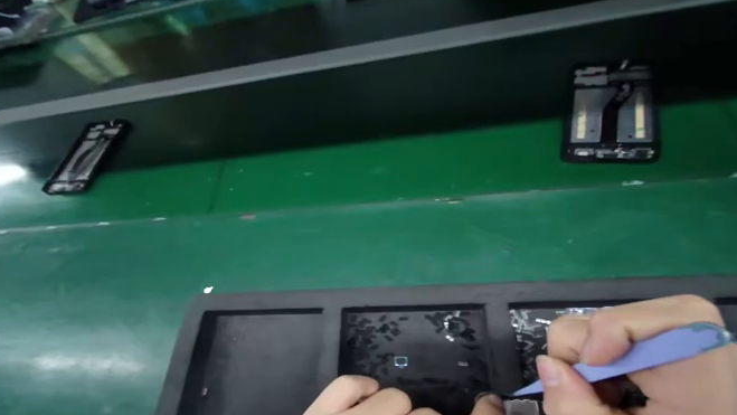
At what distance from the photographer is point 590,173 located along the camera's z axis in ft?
1.120

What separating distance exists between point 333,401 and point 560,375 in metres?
0.109

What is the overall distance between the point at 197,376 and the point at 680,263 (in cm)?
38.3

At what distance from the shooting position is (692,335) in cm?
10.1

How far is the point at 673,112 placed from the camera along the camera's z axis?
0.371 metres

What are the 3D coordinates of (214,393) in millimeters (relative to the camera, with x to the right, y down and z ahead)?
(-121, 190, 238)

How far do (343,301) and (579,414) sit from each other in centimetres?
17.0

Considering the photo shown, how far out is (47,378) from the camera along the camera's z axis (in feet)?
0.949

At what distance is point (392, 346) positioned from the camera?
0.793 ft

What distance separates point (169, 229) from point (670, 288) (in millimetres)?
448

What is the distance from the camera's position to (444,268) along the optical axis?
0.943 feet

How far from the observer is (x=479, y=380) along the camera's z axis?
0.700 feet

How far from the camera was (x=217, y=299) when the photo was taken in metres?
0.278

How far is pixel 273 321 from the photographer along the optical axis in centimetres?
27.5

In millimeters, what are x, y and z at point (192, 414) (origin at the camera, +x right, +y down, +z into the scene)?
(-137, 209, 230)

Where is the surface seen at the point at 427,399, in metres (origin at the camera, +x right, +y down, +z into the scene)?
(0.041, 0.172, 0.212)
